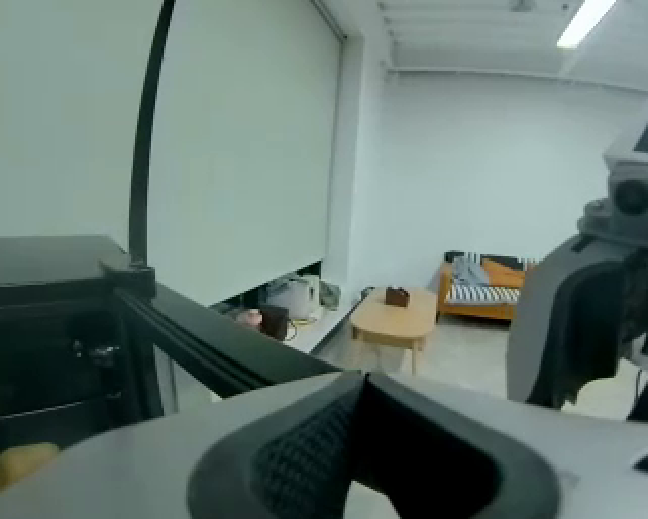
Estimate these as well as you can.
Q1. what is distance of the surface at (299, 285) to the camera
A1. 1.87 meters.

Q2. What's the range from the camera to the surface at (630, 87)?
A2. 2.10 meters.

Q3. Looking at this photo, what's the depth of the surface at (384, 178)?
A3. 3.39 meters.

